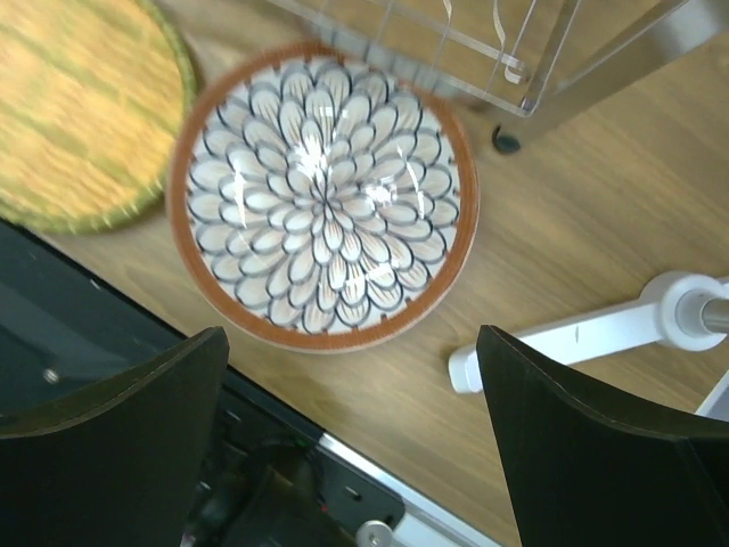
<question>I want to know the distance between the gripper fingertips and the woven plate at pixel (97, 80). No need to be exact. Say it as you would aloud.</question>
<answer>Twenty-nine centimetres.</answer>
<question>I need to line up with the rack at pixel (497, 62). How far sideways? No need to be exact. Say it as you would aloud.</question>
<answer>Right ten centimetres.</answer>
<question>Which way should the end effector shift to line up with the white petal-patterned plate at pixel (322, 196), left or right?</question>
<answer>Left.</answer>
